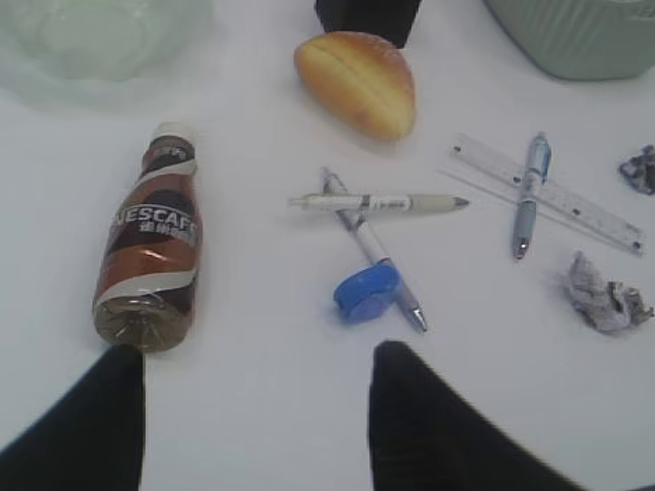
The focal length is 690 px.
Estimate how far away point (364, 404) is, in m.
0.41
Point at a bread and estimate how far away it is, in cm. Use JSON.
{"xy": [354, 73], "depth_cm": 53.3}
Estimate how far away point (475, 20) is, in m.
0.70
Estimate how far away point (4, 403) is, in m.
0.38
